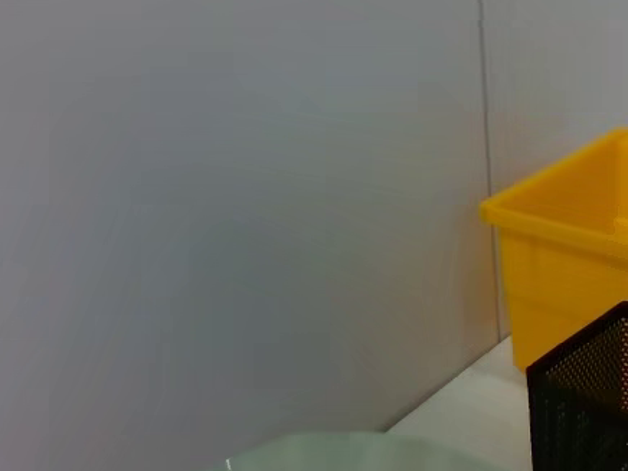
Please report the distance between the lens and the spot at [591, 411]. approx. 34.7 cm
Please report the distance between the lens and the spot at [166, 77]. approx. 36.3 cm
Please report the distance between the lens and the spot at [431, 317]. approx. 52.9 cm
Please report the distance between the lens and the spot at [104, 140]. approx. 34.9 cm
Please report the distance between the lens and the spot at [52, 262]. approx. 34.5 cm
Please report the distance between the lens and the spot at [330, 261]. approx. 45.5 cm
